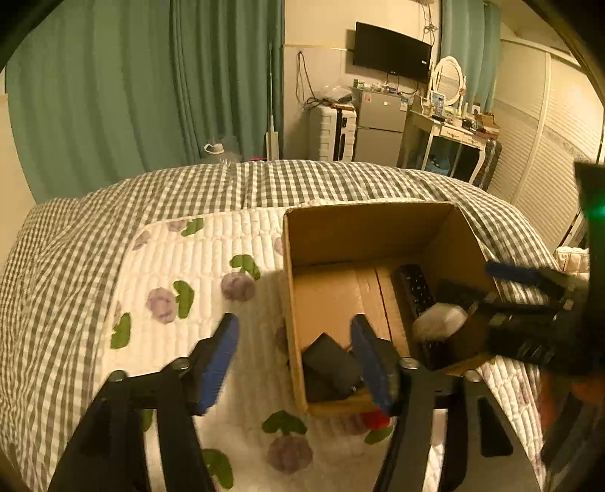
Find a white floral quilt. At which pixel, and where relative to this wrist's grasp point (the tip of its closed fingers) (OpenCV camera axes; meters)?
[189,273], offset (-0.138, -0.016, 0.156)

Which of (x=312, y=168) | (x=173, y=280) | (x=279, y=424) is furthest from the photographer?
(x=312, y=168)

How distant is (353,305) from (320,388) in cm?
11.5

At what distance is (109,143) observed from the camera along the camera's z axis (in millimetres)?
767

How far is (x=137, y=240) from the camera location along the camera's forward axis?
0.972 ft

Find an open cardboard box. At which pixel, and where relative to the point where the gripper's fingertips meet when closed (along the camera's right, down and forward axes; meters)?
(291, 288), offset (-0.002, -0.012, 0.049)

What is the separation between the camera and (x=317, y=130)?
1.52m

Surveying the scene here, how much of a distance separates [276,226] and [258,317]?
5.74 inches

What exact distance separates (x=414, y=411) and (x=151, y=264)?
0.33 meters

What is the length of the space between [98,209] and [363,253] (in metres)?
0.52

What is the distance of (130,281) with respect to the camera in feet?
0.81

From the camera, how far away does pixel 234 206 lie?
14.82 inches

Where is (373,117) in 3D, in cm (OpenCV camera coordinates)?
(58.4, -103.5, 141.4)

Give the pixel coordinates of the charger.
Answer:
(439,322)

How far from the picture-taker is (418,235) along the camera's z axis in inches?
10.95

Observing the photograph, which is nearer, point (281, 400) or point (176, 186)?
point (281, 400)

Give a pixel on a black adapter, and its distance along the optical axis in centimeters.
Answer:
[331, 365], 20.4 centimeters

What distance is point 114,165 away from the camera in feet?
2.79

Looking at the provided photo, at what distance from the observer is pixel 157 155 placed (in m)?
1.30

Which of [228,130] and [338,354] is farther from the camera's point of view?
[228,130]

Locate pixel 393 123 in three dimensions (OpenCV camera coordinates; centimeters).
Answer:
(77.1, -104.0, 145.9)
